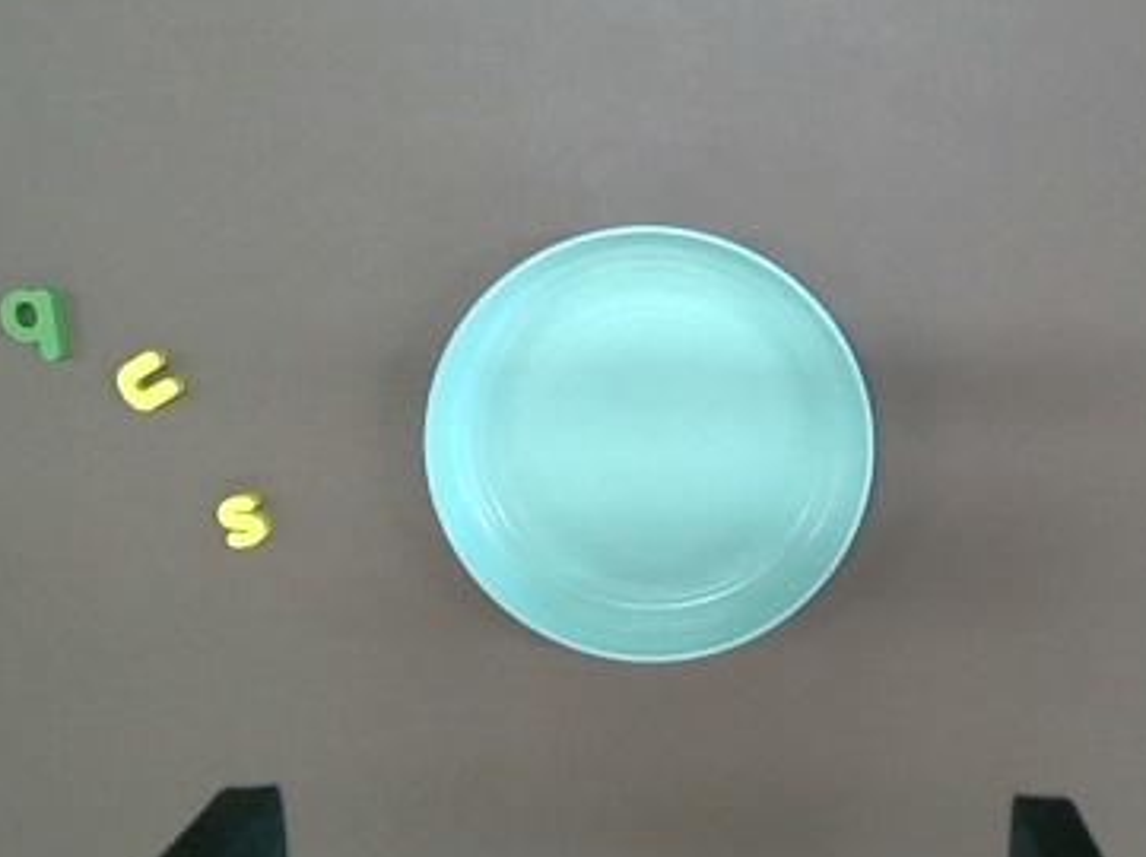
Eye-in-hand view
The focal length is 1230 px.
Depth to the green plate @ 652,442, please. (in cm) about 57 cm
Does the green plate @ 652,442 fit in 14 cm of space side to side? no
